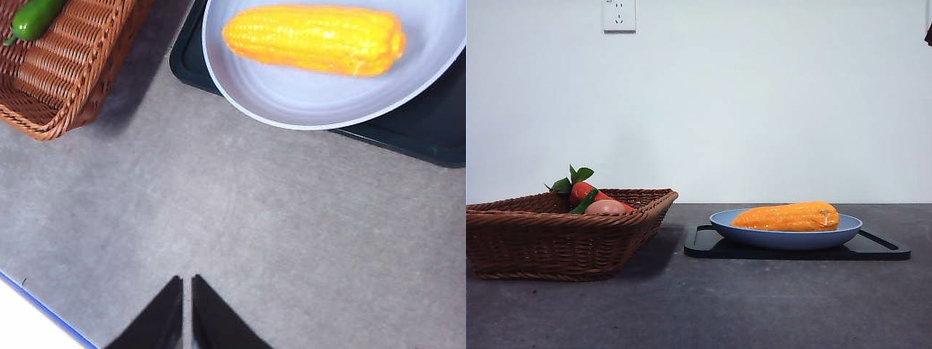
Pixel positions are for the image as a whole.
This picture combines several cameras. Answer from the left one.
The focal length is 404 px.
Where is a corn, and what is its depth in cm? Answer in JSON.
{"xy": [313, 39], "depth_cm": 28.4}
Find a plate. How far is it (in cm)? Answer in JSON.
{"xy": [287, 100], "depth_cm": 32.7}
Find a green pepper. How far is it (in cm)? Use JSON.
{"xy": [42, 5], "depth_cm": 44.3}
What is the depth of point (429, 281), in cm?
26.4
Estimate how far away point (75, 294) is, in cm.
38.6
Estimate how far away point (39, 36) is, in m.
0.460
